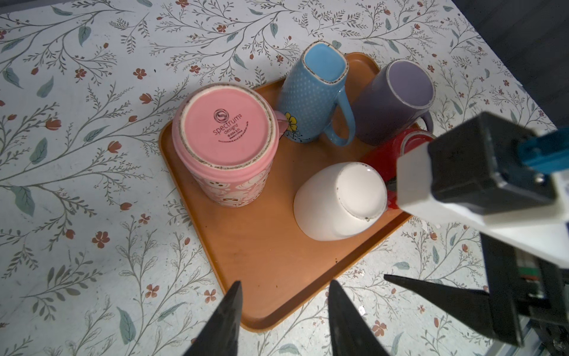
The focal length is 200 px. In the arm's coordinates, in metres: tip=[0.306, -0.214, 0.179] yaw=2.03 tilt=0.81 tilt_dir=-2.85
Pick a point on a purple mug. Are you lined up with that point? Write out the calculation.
Purple mug: pixel (397, 98)
Where the gripper would land if it went straight down: (260, 268)
Offset right in the image ≈ 0.158 m
Offset up in the image ≈ 0.183 m
Image right, in the arm's axes = (cos(yaw), sin(yaw)) = (cos(2.03), sin(2.03)) = (-0.443, 0.896)
Image up, in the arm's axes = (-sin(yaw), cos(yaw)) = (-0.896, -0.443)
Move = offset right × image right + offset up × image up = 0.158 × (-0.443, 0.896) + 0.183 × (-0.896, -0.443) = (-0.234, 0.060) m
Target = tip + move = (0.306, -0.214) + (-0.234, 0.060) = (0.072, -0.154) m
Distance to move = √((-0.234)² + 0.060²) = 0.242 m
Lined up (within 0.02 m)? 0.242 ≥ 0.02, so no
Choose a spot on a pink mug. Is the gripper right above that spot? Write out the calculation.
Pink mug: pixel (226, 132)
Where the gripper would land if it went straight down: (260, 268)
Offset right in the image ≈ -0.038 m
Offset up in the image ≈ 0.104 m
Image right, in the arm's axes = (cos(yaw), sin(yaw)) = (cos(2.03), sin(2.03)) = (-0.443, 0.896)
Image up, in the arm's axes = (-sin(yaw), cos(yaw)) = (-0.896, -0.443)
Move = offset right × image right + offset up × image up = -0.038 × (-0.443, 0.896) + 0.104 × (-0.896, -0.443) = (-0.076, -0.080) m
Target = tip + move = (0.306, -0.214) + (-0.076, -0.080) = (0.230, -0.294) m
Distance to move = √((-0.076)² + (-0.080)²) = 0.110 m
Lined up (within 0.02 m)? 0.110 ≥ 0.02, so no
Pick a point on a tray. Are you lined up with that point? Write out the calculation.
Tray: pixel (261, 246)
Where the gripper would land if it went straight down: (260, 268)
Offset right in the image ≈ 0.001 m
Offset up in the image ≈ 0.025 m
Image right, in the arm's axes = (cos(yaw), sin(yaw)) = (cos(2.03), sin(2.03)) = (-0.443, 0.896)
Image up, in the arm's axes = (-sin(yaw), cos(yaw)) = (-0.896, -0.443)
Move = offset right × image right + offset up × image up = 0.001 × (-0.443, 0.896) + 0.025 × (-0.896, -0.443) = (-0.023, -0.010) m
Target = tip + move = (0.306, -0.214) + (-0.023, -0.010) = (0.283, -0.224) m
Distance to move = √((-0.023)² + (-0.010)²) = 0.025 m
Lined up (within 0.02 m)? 0.025 ≥ 0.02, so no
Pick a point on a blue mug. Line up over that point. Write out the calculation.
Blue mug: pixel (316, 89)
Where the gripper would land if it went straight down: (260, 268)
Offset right in the image ≈ 0.050 m
Offset up in the image ≈ 0.173 m
Image right, in the arm's axes = (cos(yaw), sin(yaw)) = (cos(2.03), sin(2.03)) = (-0.443, 0.896)
Image up, in the arm's axes = (-sin(yaw), cos(yaw)) = (-0.896, -0.443)
Move = offset right × image right + offset up × image up = 0.050 × (-0.443, 0.896) + 0.173 × (-0.896, -0.443) = (-0.177, -0.032) m
Target = tip + move = (0.306, -0.214) + (-0.177, -0.032) = (0.129, -0.246) m
Distance to move = √((-0.177)² + (-0.032)²) = 0.180 m
Lined up to begin with (within 0.02 m)? 0.180 ≥ 0.02, so no
